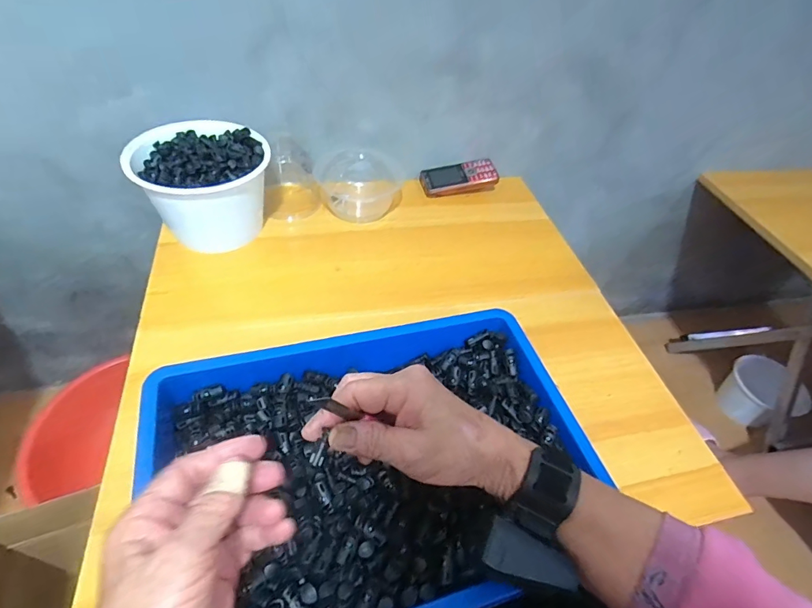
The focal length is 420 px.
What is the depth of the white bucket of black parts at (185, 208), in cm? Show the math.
Edges: (120, 160), (270, 160)
Real span ≈ 21.1 cm
Span in the image = 270 - 120 = 150 px
Distance from the camera = focal length · real span / span in the image = 420 · 21.1 / 150 = 59.1 cm
